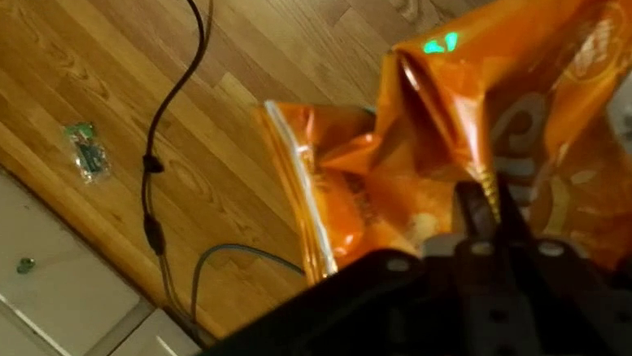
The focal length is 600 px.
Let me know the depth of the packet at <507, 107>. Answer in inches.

5.7 in.

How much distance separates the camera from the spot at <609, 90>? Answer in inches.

5.4 in.

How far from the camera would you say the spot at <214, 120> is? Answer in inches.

52.1 in.

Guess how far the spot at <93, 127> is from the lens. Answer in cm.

142.0 cm.

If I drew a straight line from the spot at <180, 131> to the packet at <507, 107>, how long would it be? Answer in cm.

126.4 cm.

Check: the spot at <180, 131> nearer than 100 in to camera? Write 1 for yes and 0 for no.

1

